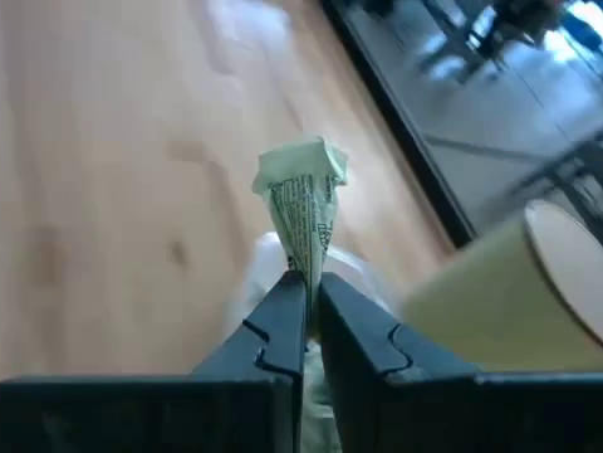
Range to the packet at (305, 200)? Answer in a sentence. The packet at (305, 200) has a depth from the camera of 0.105 m.
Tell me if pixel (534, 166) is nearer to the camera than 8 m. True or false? true
